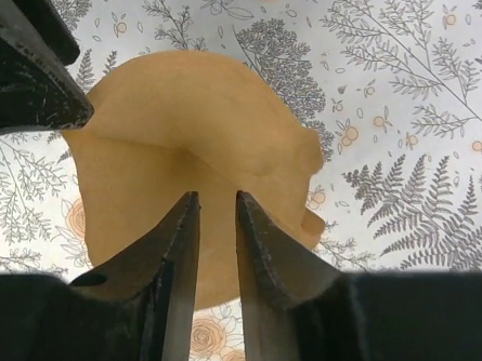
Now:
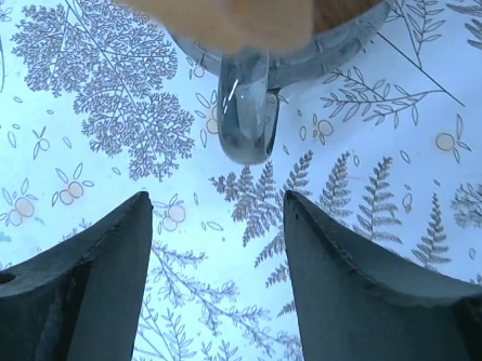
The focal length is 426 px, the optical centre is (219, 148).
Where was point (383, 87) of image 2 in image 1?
[446, 115]
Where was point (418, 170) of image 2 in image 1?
[463, 162]
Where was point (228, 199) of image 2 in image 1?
[353, 186]
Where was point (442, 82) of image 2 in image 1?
[477, 113]
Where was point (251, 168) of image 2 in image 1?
[369, 166]
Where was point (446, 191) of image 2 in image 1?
[477, 173]
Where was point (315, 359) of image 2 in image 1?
on the gripper
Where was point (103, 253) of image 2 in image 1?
on the gripper
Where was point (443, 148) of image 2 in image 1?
[476, 149]
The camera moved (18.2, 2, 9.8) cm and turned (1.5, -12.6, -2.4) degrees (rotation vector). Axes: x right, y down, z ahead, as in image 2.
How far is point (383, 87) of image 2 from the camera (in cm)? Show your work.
Same point in image 1: (446, 115)
Lens distortion: small
Corrected for the turn = (446, 115) rotated by (-1.5, 12.6, 2.4) degrees = (585, 135)
Shift in x = 585 - 383 = 202 px
Pixels from centre = 585 - 219 = 366 px
Depth = (focal length * move right - pixels from centre * move ahead) / shift = (426 * 18.2 - 366 * 9.8) / 202 = (7753.2 - 3586.8) / 202 = 4166.4 / 202 = 20.6 cm
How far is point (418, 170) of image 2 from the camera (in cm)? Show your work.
Same point in image 1: (463, 162)
Lens distortion: small
Corrected for the turn = (463, 162) rotated by (-1.5, 12.6, 2.4) degrees = (607, 191)
Shift in x = 607 - 418 = 189 px
Pixels from centre = 607 - 219 = 388 px
Depth = (focal length * move right - pixels from centre * move ahead) / shift = (426 * 18.2 - 388 * 9.8) / 189 = (7753.2 - 3802.4) / 189 = 3950.8 / 189 = 20.9 cm
